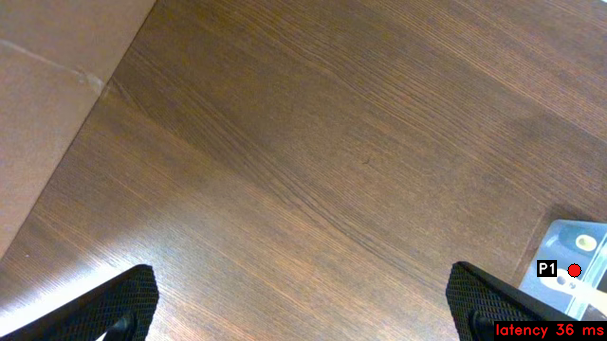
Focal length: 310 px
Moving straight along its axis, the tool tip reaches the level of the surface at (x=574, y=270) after 21.1 cm.
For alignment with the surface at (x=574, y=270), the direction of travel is right.
